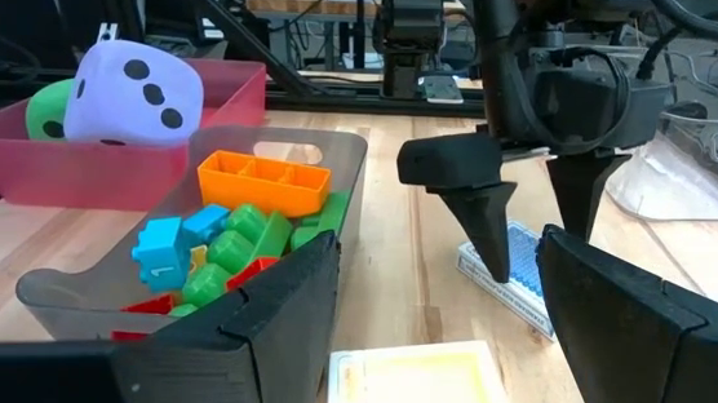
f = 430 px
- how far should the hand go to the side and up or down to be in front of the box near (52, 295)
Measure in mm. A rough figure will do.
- left by 176 mm; down by 62 mm
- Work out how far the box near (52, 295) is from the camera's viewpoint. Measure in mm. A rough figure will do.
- roughly 196 mm
